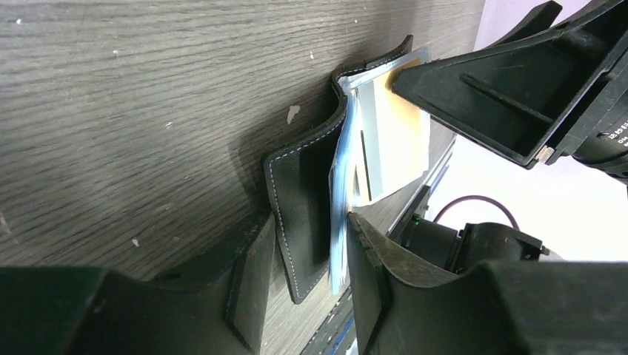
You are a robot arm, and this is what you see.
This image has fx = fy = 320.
fingertips—the card holder at (297, 166) distance?
Answer:
2.9 cm
